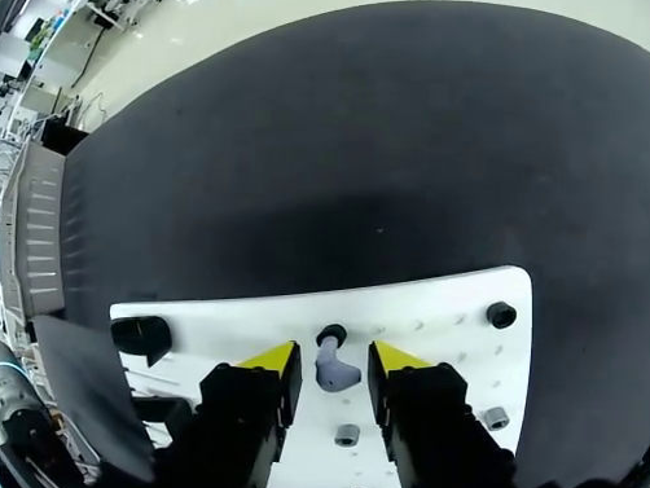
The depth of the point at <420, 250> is 125 mm.
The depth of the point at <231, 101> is 158 mm.
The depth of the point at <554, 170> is 105 mm.
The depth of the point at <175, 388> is 159 mm.
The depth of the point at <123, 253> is 183 mm.
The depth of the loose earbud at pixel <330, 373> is 94 mm.
